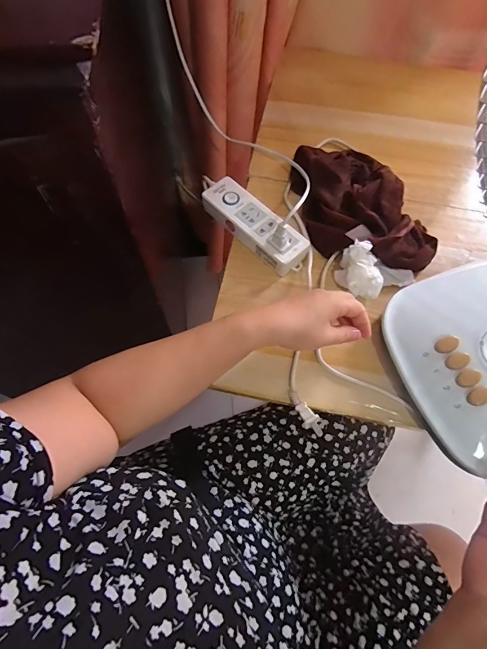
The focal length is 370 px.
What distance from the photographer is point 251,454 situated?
18.73 inches

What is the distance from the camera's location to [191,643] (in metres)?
0.225

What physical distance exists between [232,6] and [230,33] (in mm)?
33

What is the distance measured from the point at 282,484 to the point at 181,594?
254mm

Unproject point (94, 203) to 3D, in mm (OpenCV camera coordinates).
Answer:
(-148, -120, 364)

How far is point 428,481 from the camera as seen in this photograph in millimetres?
876

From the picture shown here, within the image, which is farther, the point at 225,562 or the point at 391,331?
the point at 391,331

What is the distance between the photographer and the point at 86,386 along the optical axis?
343 mm

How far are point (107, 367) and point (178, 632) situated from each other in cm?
21.1

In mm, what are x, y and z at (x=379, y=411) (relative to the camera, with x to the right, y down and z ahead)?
(163, 104, 441)

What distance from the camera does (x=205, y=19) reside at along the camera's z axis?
0.529 meters

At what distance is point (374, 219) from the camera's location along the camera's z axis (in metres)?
0.493

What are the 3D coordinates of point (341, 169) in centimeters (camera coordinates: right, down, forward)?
(14.6, -23.2, 54.9)

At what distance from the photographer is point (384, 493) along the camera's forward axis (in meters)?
0.893

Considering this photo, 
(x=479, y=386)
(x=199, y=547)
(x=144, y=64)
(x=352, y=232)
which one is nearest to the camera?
(x=199, y=547)

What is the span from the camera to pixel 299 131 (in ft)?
2.135

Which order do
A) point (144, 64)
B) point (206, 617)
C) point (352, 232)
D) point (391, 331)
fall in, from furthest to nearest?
point (144, 64) → point (352, 232) → point (391, 331) → point (206, 617)

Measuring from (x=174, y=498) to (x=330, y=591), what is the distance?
303 mm

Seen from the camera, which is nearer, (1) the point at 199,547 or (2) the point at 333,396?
(1) the point at 199,547

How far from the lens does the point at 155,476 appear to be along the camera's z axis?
308 mm

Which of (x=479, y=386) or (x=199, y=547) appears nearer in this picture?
(x=199, y=547)

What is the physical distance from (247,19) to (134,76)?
1.035 feet

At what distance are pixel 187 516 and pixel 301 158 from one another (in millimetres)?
513
